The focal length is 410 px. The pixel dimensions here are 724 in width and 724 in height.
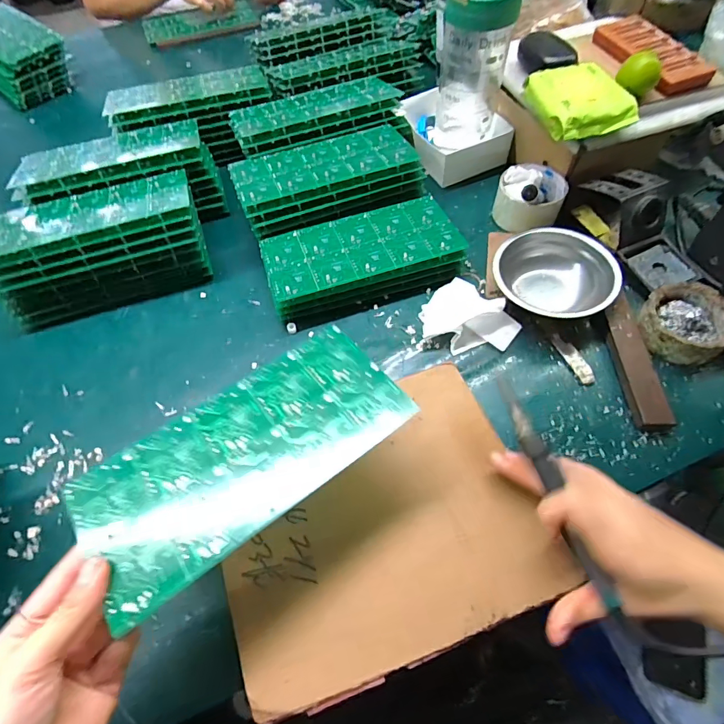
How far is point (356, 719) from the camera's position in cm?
42.3

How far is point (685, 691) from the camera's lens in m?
0.566

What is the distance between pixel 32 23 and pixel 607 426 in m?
1.170

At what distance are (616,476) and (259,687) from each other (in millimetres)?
340

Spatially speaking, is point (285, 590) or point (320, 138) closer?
point (285, 590)

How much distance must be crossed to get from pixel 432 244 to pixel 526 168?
18.4 centimetres

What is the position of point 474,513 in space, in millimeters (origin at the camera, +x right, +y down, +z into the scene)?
(92, 124, 339)

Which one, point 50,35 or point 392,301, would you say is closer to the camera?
point 392,301

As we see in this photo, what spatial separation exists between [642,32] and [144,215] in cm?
68.9

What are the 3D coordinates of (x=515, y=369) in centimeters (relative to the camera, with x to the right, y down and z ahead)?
(16.3, 0.7, 43.8)

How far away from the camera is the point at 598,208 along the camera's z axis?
0.553 meters

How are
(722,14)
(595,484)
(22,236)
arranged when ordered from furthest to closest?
1. (722,14)
2. (22,236)
3. (595,484)

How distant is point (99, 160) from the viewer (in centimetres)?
52.8

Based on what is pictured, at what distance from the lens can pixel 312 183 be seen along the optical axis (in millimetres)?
503

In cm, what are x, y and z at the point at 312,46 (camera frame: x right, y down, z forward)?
(-8.4, -53.4, 70.2)

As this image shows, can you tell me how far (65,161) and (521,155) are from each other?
0.615 meters

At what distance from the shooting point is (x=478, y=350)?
1.487 feet

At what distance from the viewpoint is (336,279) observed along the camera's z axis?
46.0 centimetres

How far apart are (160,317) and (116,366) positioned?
0.074 m

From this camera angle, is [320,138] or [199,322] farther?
[320,138]

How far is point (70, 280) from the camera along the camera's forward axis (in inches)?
18.68

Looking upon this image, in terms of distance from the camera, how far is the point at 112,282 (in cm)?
48.8

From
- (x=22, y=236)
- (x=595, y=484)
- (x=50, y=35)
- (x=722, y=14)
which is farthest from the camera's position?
(x=50, y=35)
